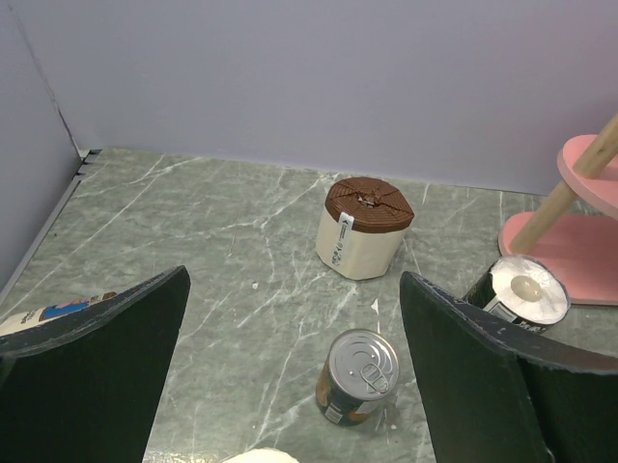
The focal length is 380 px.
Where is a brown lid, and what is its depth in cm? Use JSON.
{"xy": [379, 207], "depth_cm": 51.8}
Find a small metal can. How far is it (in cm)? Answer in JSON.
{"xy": [359, 375], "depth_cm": 37.5}
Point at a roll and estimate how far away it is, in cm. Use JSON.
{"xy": [518, 289], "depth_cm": 46.8}
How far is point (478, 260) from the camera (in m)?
0.625
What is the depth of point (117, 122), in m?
0.670
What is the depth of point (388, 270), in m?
0.593
